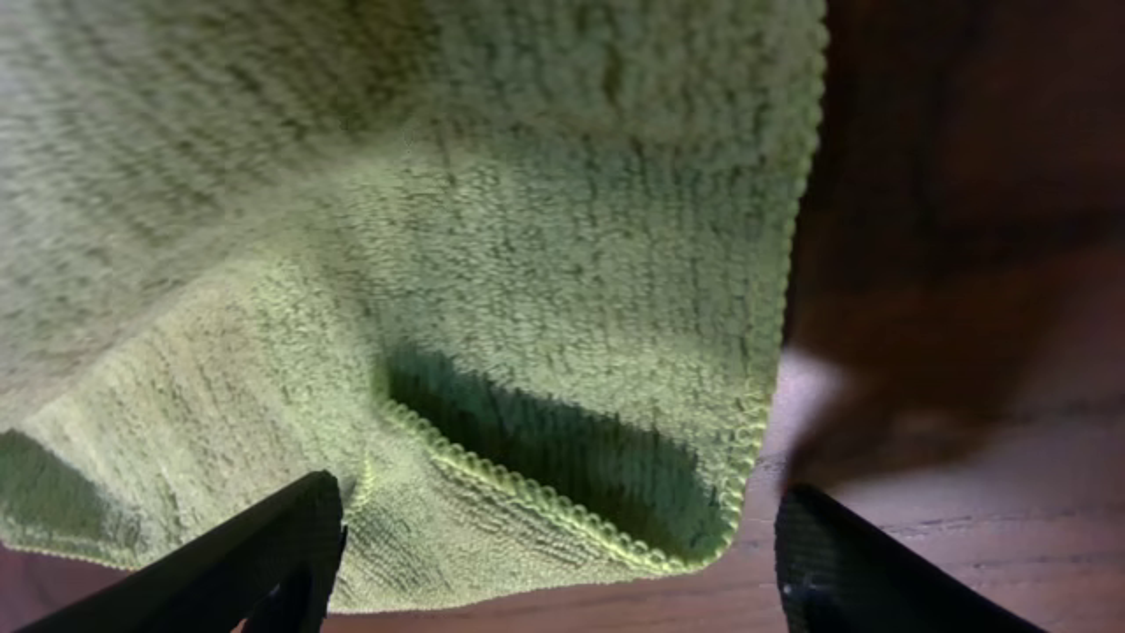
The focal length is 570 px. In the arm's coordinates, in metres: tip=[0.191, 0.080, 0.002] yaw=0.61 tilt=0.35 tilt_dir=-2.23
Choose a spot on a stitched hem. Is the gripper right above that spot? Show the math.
Stitched hem: pixel (770, 326)
Spot straight below the gripper: (560, 512)
Error right in the picture ≈ 0.027 m
Error up in the picture ≈ 0.036 m
Picture right, in the arm's axes = (cos(yaw), sin(yaw)) = (cos(0.61), sin(0.61)) = (0.820, 0.573)
Picture up, in the arm's axes = (-sin(yaw), cos(yaw)) = (-0.573, 0.820)
Move = error right × picture right + error up × picture up = 0.027 × (0.820, 0.573) + 0.036 × (-0.573, 0.820) = (0.002, 0.045) m
New position = tip + move = (0.191, 0.080) + (0.002, 0.045) = (0.193, 0.125) m
Length of the move = √(0.002² + 0.045²) = 0.045 m
Lined up (within 0.02 m)? 0.045 ≥ 0.02, so no
